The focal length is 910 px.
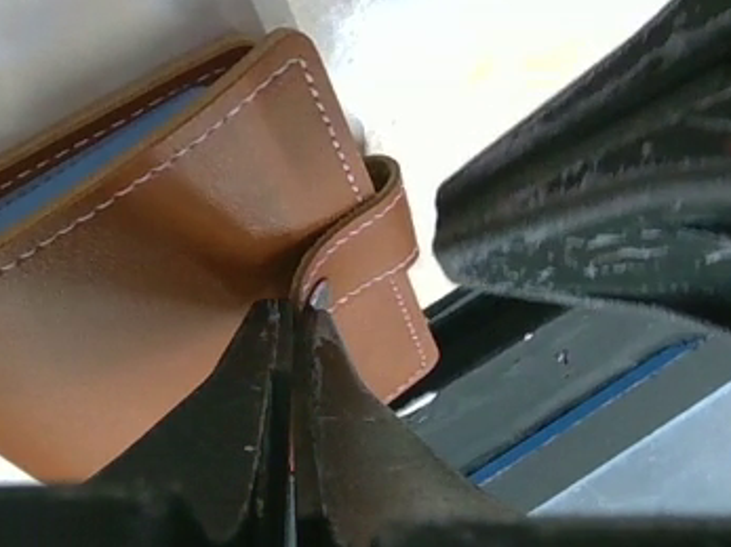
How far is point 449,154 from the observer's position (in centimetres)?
17.9

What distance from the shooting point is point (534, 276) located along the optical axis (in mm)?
113

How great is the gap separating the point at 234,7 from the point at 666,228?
0.07m

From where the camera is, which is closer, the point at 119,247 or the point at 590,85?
the point at 590,85

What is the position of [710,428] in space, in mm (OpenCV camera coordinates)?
(140, 63, 389)

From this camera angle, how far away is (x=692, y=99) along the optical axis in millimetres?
88

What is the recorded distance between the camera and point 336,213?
5.94 inches

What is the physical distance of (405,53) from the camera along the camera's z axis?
15.2 centimetres

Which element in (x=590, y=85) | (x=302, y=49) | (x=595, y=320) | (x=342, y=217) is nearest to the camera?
(x=590, y=85)

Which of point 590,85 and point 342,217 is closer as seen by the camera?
point 590,85

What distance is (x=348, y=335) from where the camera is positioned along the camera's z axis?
6.75 inches

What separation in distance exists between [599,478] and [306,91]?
26.8 centimetres

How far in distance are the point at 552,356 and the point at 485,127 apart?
109mm

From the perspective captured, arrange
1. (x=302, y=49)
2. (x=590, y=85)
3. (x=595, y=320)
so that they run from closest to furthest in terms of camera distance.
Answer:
(x=590, y=85), (x=302, y=49), (x=595, y=320)

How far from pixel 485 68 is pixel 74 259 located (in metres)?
0.08

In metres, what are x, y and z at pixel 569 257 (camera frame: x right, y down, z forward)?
(0.023, -0.002, 0.107)

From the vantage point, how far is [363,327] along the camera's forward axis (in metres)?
0.17

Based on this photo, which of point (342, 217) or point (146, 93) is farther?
point (342, 217)

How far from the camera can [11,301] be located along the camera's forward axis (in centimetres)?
12.5

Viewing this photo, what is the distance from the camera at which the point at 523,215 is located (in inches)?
4.13

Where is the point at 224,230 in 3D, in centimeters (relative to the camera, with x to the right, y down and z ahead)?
(-2.2, -0.7, 13.8)

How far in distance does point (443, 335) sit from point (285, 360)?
12.5 cm
